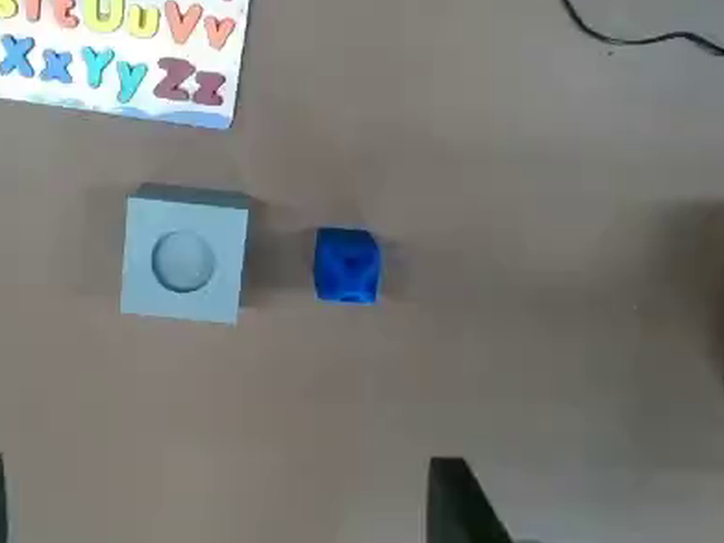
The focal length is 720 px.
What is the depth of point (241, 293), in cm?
63.0
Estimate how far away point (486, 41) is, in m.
0.587
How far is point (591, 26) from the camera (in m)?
0.586
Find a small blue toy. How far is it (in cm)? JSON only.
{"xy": [347, 267], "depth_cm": 54.7}
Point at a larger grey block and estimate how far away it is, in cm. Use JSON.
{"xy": [186, 256], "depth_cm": 55.1}
